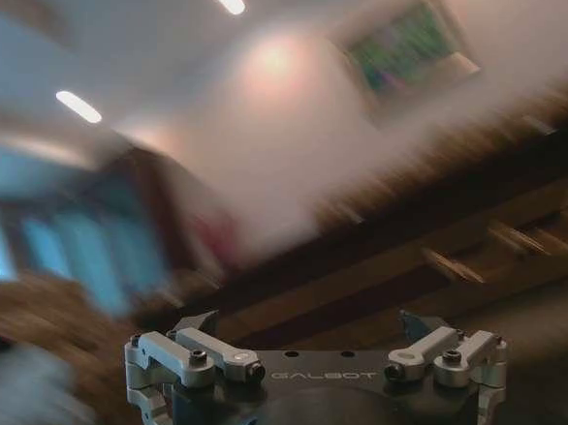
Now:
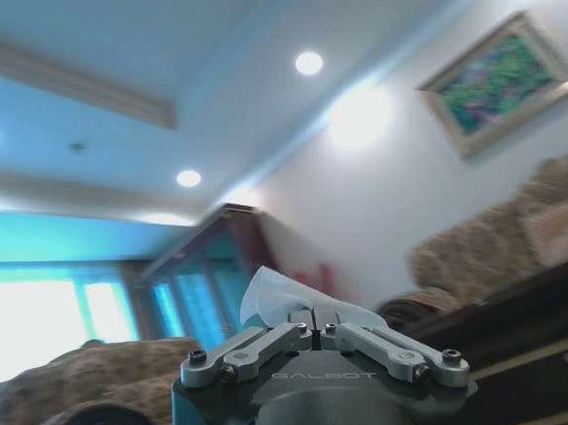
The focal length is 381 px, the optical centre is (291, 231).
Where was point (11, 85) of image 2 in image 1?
out of view
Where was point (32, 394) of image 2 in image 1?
out of view
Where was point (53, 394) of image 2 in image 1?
out of view
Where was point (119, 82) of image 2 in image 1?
out of view
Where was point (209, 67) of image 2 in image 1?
out of view
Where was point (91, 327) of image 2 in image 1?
out of view
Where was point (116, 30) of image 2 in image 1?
out of view
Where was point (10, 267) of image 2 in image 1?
out of view
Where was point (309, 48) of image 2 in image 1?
out of view
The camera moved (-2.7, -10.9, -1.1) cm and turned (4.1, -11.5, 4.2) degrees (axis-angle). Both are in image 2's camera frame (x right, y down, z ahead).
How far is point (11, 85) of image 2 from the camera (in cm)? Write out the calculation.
In image 1: out of view, so can't triangulate
Depth ≈ 212.9 cm
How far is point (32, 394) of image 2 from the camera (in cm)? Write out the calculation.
In image 1: out of view, so can't triangulate
Depth ≈ 141.8 cm
